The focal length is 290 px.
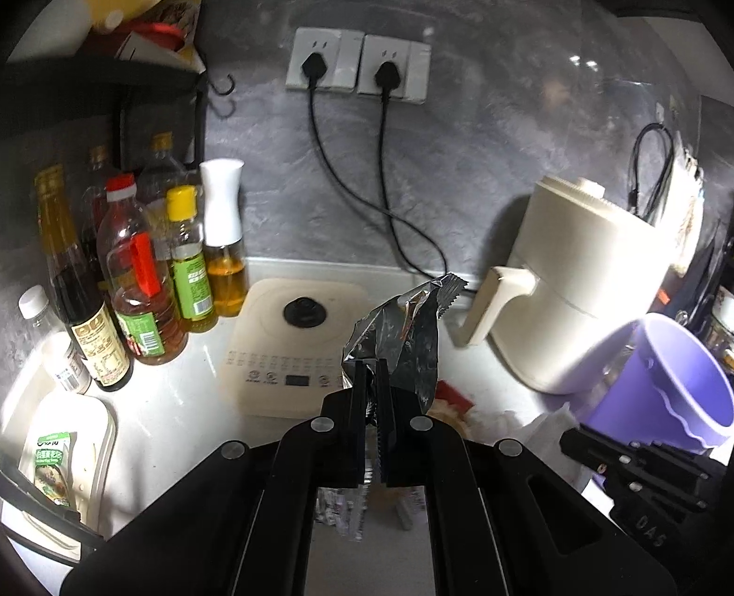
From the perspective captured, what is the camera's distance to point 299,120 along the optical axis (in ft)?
1.027

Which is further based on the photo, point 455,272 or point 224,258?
point 455,272

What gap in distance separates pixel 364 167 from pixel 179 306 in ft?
0.995

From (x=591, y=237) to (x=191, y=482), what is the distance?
345 millimetres

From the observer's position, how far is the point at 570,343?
10.72 inches

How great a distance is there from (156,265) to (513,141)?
495 millimetres

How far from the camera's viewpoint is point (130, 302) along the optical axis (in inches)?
8.97

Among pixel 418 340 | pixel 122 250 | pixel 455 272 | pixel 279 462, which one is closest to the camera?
pixel 279 462

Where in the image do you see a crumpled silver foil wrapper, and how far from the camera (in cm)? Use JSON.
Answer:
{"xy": [406, 323], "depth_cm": 12.8}

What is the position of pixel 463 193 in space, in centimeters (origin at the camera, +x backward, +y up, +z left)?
(-39.1, 15.5, -14.3)

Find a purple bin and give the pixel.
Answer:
(671, 394)

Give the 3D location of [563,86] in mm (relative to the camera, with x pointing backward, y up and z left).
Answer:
(-284, 339, -316)

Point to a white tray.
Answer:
[85,445]

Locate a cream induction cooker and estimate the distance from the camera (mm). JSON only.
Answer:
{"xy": [288, 342], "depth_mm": 316}

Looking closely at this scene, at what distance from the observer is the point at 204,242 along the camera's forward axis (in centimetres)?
31.4

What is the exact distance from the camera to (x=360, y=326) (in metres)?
0.141

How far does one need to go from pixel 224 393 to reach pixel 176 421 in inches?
2.71

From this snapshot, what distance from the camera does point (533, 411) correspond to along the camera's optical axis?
30.0cm

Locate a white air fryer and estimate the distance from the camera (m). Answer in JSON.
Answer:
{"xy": [578, 287], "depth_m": 0.252}

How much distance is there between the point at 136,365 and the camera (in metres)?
0.267

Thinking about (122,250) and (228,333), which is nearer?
(122,250)

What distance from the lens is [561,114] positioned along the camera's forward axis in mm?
313
